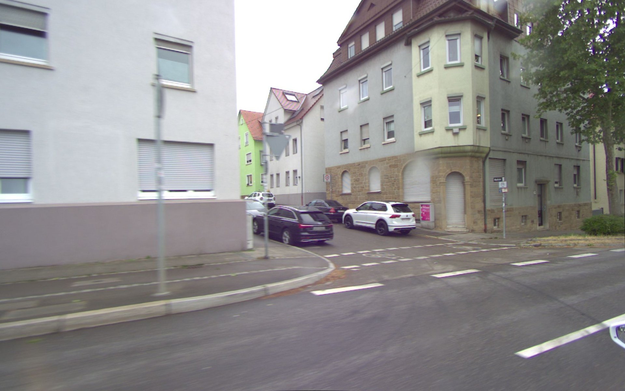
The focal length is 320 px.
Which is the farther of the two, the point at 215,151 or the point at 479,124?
the point at 479,124

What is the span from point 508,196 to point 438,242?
992cm

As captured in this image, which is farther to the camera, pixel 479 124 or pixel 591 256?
pixel 479 124

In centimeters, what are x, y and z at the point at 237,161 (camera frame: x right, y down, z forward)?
(-255, -114, 1059)

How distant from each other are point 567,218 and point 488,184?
10697 millimetres

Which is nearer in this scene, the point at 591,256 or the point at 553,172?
the point at 591,256

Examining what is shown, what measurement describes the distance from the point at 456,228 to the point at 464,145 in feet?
14.1

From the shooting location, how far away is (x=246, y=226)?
1090cm

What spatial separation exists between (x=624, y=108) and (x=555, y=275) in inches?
593

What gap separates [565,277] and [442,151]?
11.7 meters

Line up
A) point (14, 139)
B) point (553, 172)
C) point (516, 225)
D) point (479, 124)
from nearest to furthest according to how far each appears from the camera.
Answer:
point (14, 139), point (479, 124), point (516, 225), point (553, 172)

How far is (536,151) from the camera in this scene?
21967 millimetres

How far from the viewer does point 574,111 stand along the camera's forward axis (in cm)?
1441

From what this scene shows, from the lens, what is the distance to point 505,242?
1340cm

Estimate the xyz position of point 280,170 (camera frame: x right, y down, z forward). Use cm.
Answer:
(-365, -278, 3406)

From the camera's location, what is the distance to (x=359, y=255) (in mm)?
9790

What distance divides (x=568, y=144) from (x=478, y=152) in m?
12.7

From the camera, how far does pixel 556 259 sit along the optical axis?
8849mm

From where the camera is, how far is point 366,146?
2276cm

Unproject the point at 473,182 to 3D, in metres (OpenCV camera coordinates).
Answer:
(8.80, -0.79, 17.82)

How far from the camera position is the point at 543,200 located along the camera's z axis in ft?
73.9

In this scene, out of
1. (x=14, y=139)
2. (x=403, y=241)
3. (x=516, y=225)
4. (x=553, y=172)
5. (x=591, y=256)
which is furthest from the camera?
(x=553, y=172)

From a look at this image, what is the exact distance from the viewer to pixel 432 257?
9.20 m
